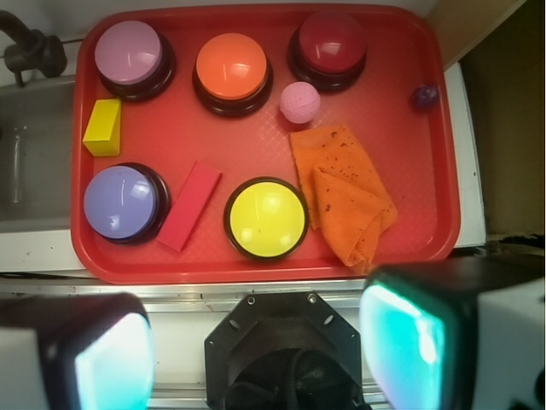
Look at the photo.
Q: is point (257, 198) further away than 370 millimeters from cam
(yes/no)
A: no
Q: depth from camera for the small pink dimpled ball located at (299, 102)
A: 275 millimeters
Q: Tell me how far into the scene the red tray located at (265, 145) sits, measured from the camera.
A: 297 millimeters
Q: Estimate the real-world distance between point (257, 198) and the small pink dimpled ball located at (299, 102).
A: 105 millimeters
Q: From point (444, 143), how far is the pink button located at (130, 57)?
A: 338 millimeters
